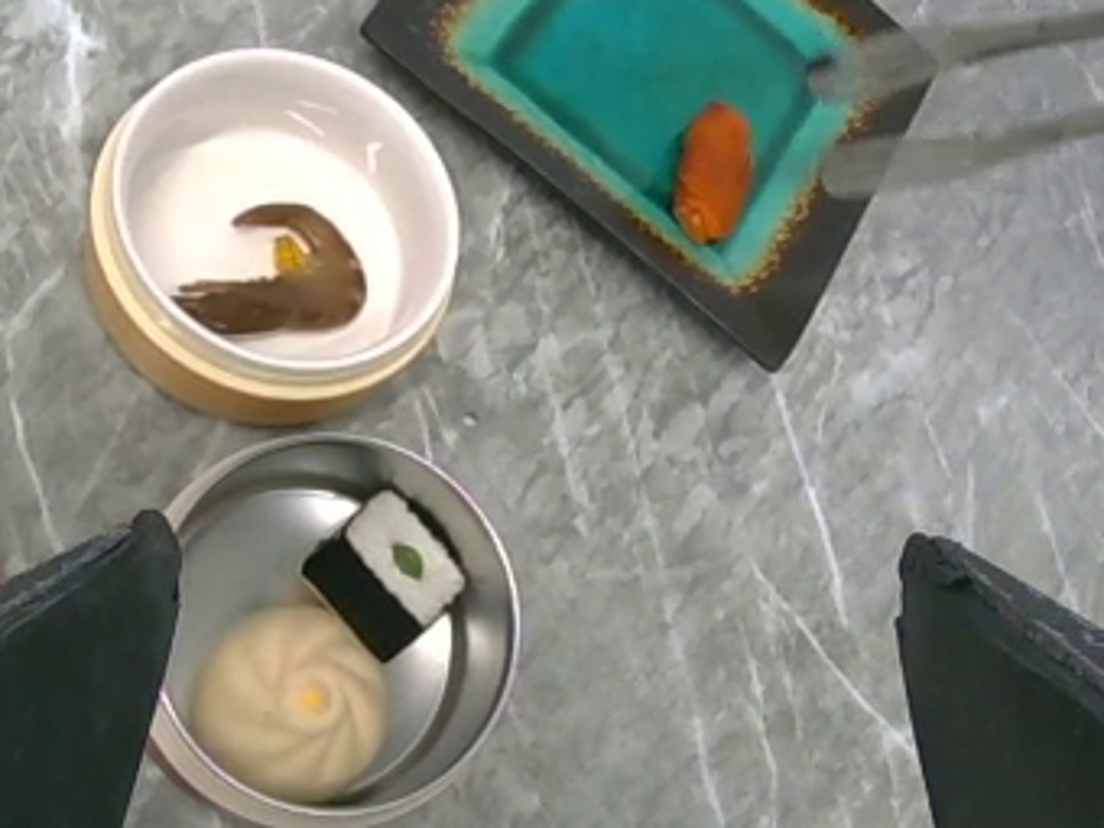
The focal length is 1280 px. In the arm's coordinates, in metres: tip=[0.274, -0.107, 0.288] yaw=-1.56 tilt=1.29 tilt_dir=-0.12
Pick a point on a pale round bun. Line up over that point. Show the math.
Pale round bun: at (287, 706)
Spot straight below the gripper: (202, 755)
Offset right in the image ≈ 0.023 m
Offset up in the image ≈ 0.016 m
Image right, in the arm's axes = (cos(yaw), sin(yaw)) = (cos(-1.56), sin(-1.56)) = (0.011, -1.000)
Image up, in the arm's axes = (-sin(yaw), cos(yaw)) = (1.000, 0.011)
Move = offset right × image right + offset up × image up = 0.023 × (0.011, -1.000) + 0.016 × (1.000, 0.011) = (0.016, -0.023) m
Goal = tip + move = (0.274, -0.107) + (0.016, -0.023) = (0.290, -0.130) m
Length of the move = √(0.016² + (-0.023)²) = 0.028 m
Lined up already (within 0.02 m)? 0.028 ≥ 0.02, so no
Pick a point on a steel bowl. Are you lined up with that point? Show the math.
Steel bowl: at (258, 511)
Spot straight below the gripper: (202, 755)
Offset right in the image ≈ 0.013 m
Offset up in the image ≈ 0.079 m
Image right, in the arm's axes = (cos(yaw), sin(yaw)) = (cos(-1.56), sin(-1.56)) = (0.011, -1.000)
Image up, in the arm's axes = (-sin(yaw), cos(yaw)) = (1.000, 0.011)
Move = offset right × image right + offset up × image up = 0.013 × (0.011, -1.000) + 0.079 × (1.000, 0.011) = (0.079, -0.012) m
Goal = tip + move = (0.274, -0.107) + (0.079, -0.012) = (0.353, -0.119) m
Length of the move = √(0.079² + (-0.012)²) = 0.080 m
Lined up (within 0.02 m)? 0.080 ≥ 0.02, so no
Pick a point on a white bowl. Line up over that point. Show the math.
White bowl: at (258, 125)
Spot straight below the gripper: (202, 755)
Offset right in the image ≈ -0.004 m
Offset up in the image ≈ 0.208 m
Image right, in the arm's axes = (cos(yaw), sin(yaw)) = (cos(-1.56), sin(-1.56)) = (0.011, -1.000)
Image up, in the arm's axes = (-sin(yaw), cos(yaw)) = (1.000, 0.011)
Move = offset right × image right + offset up × image up = -0.004 × (0.011, -1.000) + 0.208 × (1.000, 0.011) = (0.208, 0.006) m
Goal = tip + move = (0.274, -0.107) + (0.208, 0.006) = (0.482, -0.101) m
Length of the move = √(0.208² + 0.006²) = 0.208 m
Lined up already (within 0.02 m)? 0.208 ≥ 0.02, so no
